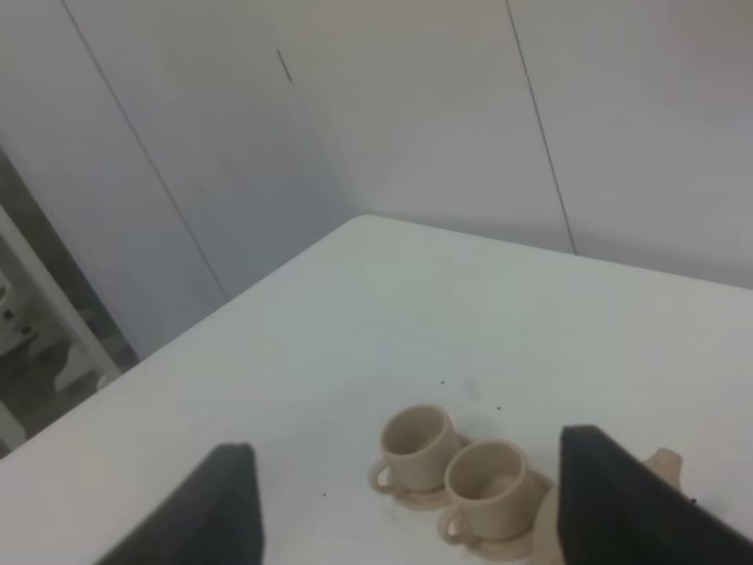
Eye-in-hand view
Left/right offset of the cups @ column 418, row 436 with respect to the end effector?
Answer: 4 centimeters to the right
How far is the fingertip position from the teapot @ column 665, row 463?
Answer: 4 centimeters
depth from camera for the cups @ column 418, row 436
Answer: 54 centimeters
